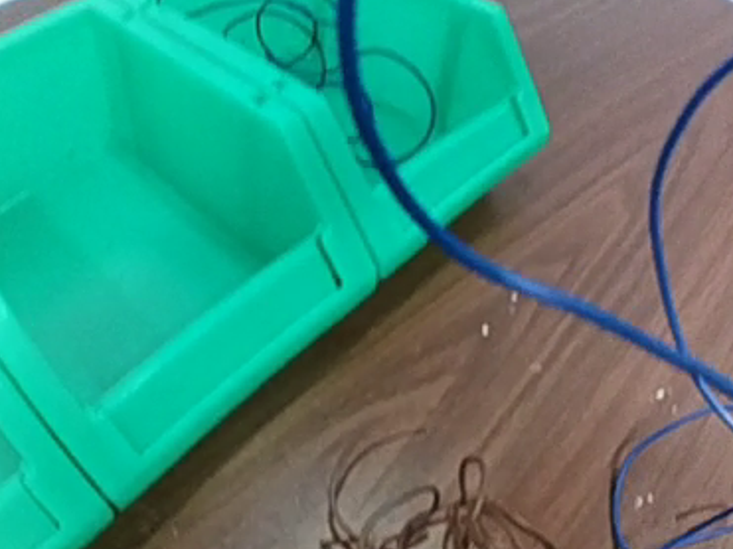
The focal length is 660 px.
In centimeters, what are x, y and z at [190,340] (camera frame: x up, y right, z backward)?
(-2.0, -5.3, -19.7)

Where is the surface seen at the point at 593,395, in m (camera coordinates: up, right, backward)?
(-0.047, 0.086, -0.241)

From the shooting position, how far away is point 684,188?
1.058 feet

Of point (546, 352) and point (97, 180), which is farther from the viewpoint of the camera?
point (97, 180)

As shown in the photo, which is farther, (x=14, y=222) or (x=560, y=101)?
(x=560, y=101)

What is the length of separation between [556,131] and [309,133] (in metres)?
0.181

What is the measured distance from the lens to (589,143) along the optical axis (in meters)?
0.340

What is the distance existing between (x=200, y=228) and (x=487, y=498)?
16.2cm

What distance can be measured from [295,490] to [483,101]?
193 mm

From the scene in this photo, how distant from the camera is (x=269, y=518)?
0.208 meters

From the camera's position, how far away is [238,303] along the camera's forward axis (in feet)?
0.679

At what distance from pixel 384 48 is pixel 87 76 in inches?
5.79

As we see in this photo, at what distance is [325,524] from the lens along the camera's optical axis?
208 millimetres

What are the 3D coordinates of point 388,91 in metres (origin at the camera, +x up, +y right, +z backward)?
(0.096, 0.010, -0.341)

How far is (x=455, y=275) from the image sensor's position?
27.8 centimetres

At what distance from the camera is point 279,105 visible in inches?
8.53

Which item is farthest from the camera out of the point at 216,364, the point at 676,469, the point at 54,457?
the point at 676,469

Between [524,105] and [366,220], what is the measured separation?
0.345ft

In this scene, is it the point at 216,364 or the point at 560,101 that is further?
the point at 560,101

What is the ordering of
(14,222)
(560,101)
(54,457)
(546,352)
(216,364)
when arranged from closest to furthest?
(54,457)
(216,364)
(546,352)
(14,222)
(560,101)

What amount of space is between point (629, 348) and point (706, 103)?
216mm

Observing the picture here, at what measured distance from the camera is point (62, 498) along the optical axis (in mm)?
167

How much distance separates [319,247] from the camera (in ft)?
0.734
